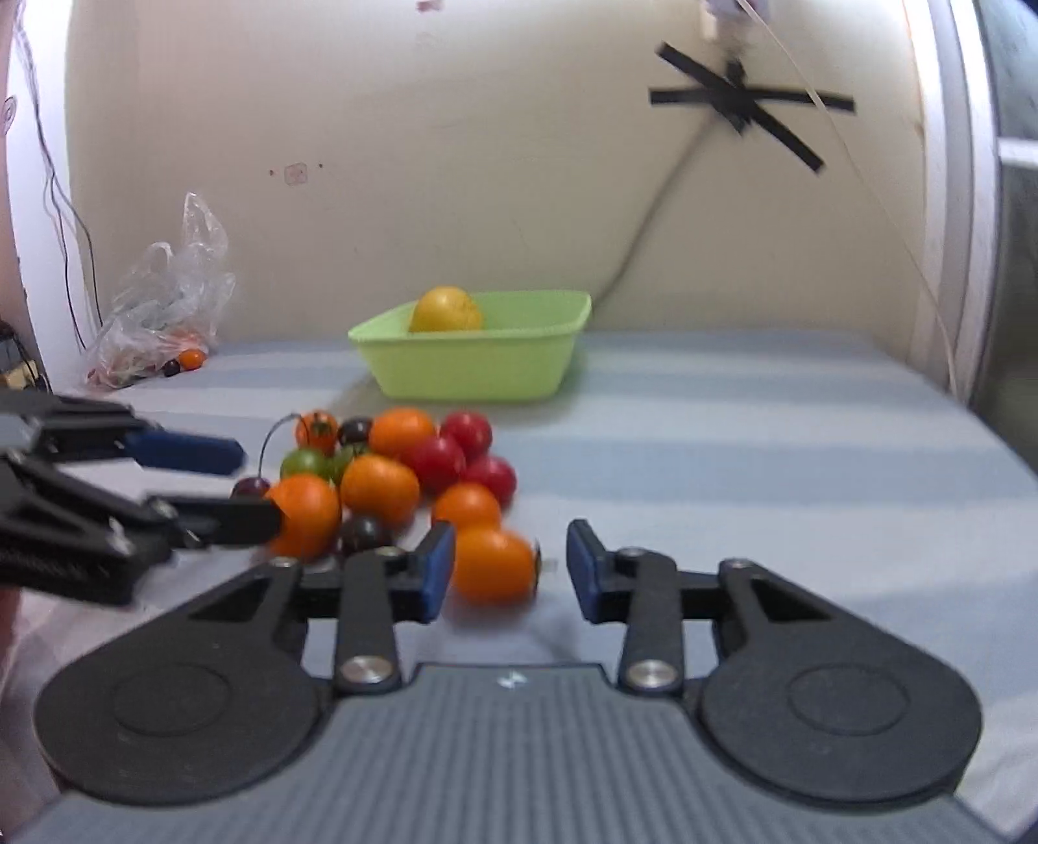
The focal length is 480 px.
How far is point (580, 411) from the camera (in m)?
0.317
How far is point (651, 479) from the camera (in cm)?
23.8
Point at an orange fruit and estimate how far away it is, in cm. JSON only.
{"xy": [493, 562], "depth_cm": 16.7}
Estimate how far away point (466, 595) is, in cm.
17.3
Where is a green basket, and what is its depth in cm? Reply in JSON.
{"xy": [481, 369], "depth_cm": 32.2}
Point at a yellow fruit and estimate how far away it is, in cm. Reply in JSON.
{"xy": [446, 310], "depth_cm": 41.4}
